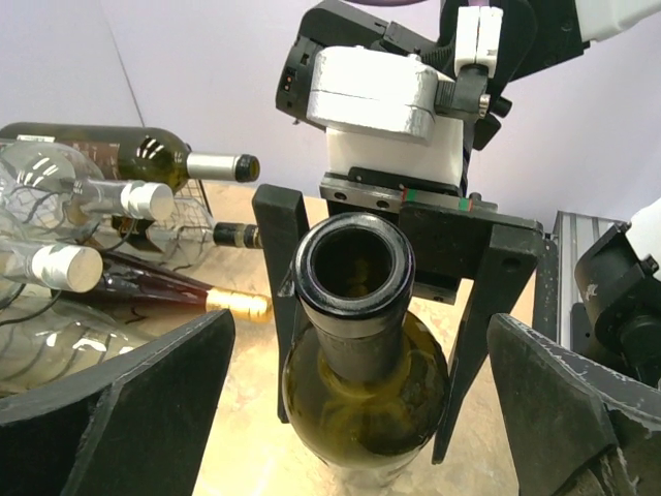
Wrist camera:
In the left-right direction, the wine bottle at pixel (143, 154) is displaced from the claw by 9.4 in to the left.
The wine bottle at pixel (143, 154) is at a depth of 17.9 in.
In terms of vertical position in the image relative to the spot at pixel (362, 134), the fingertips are further down.
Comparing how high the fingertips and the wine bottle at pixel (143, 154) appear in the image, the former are lower.
